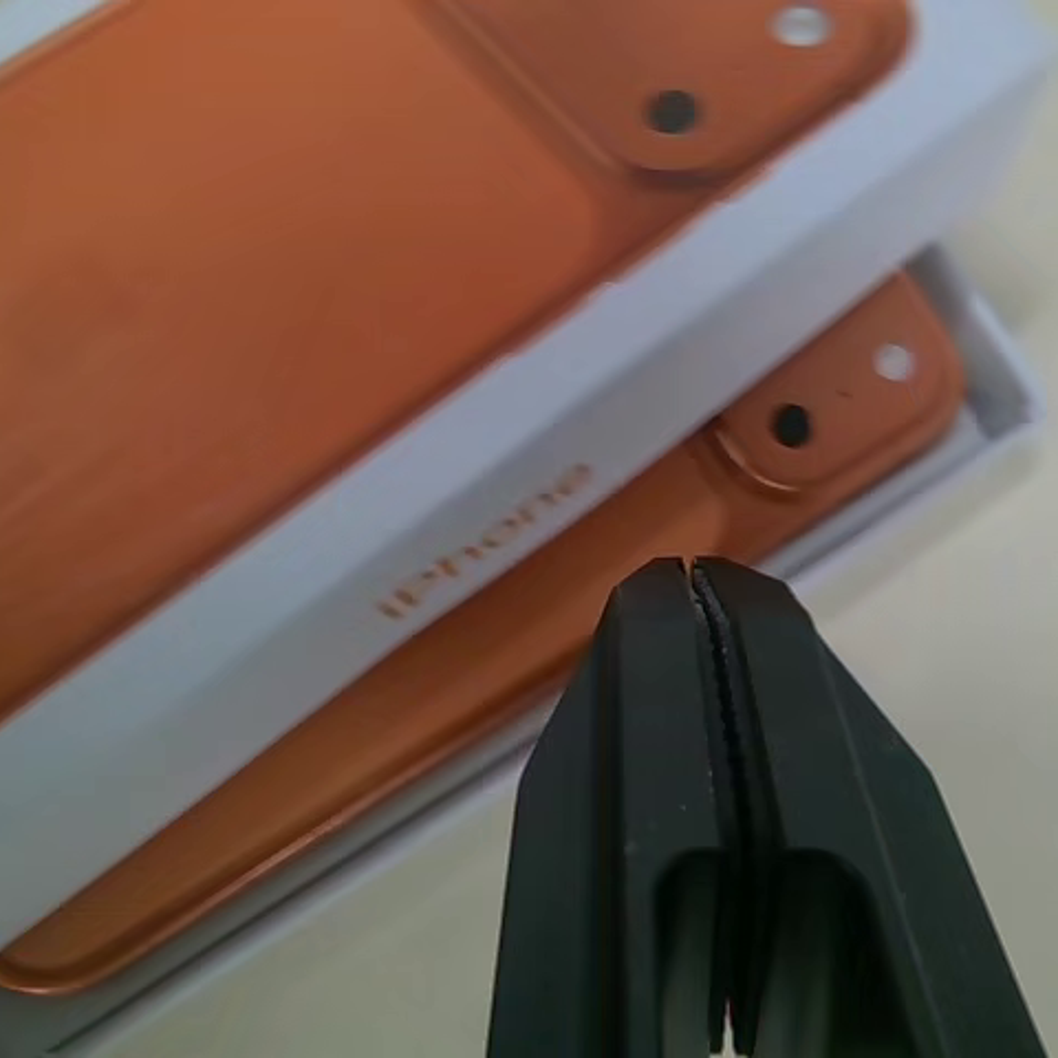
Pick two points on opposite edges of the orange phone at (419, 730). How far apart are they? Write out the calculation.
Real span ≈ 14.7 cm
Edges: (77, 988), (945, 335)
Span in the image = √((945 − 77)² + (988 − 335)²) = 1086 px
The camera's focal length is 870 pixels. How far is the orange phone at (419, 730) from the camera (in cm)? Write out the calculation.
Depth = focal length × real span ÷ span in the image = 870 × 14.7 ÷ 1086 = 11.8 cm
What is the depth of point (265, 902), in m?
0.121
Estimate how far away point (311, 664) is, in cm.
9.9
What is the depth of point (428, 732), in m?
0.117
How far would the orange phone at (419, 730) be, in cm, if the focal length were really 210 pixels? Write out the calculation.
Depth = focal length × real span ÷ span in the image = 210 × 14.7 ÷ 1086 = 2.8 cm
